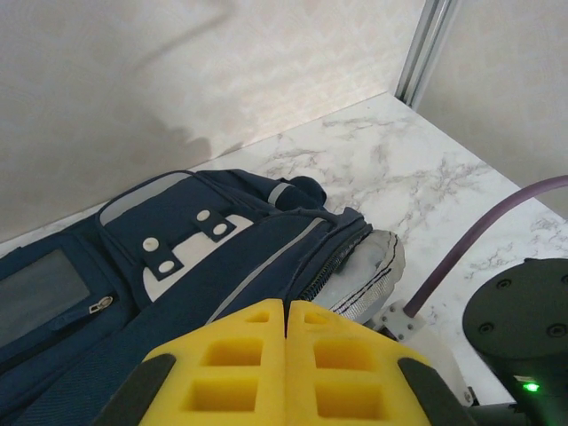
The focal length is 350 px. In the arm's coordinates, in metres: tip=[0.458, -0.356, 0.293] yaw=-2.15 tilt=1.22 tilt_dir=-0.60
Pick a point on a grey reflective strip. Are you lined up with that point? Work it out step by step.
Grey reflective strip: at (280, 186)
Where the gripper would land if lowered straight down: below the image
Offset right in the image ~ 0.005 m
Offset up in the image ~ 0.240 m
Image right, in the arm's axes = (cos(yaw), sin(yaw)) = (cos(-2.15), sin(-2.15)) = (-0.547, -0.837)
Image up, in the arm's axes = (-sin(yaw), cos(yaw)) = (0.837, -0.547)
Move = offset right * image right + offset up * image up = 0.005 * (-0.547, -0.837) + 0.240 * (0.837, -0.547) = (0.198, -0.135) m
Target = tip + move = (0.458, -0.356) + (0.198, -0.135) = (0.656, -0.491) m
Distance to move = sqrt(0.198**2 + (-0.135)**2) = 0.240 m
Lined up (within 0.02 m)? 0.240 >= 0.02, so no
